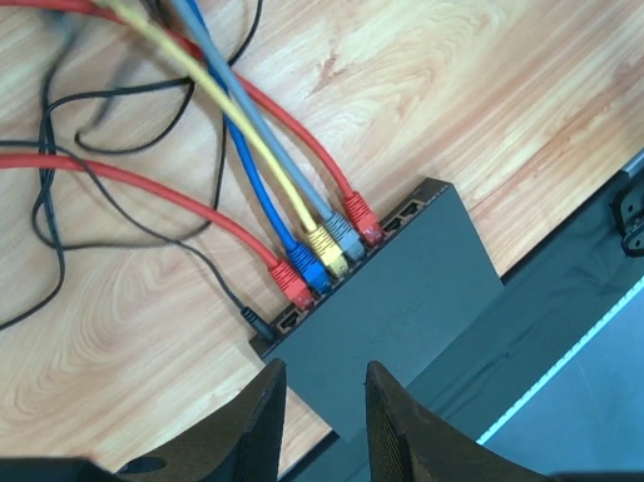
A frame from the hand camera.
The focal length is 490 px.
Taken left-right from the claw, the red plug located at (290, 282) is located 2.2 cm left.
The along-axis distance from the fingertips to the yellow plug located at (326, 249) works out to 12.9 cm.
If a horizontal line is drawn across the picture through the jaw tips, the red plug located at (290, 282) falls above it.
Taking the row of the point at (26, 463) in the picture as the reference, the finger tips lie above it.
